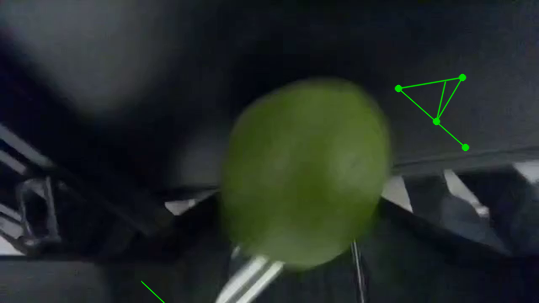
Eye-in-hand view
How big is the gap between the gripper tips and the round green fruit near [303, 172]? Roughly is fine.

about 4 centimetres

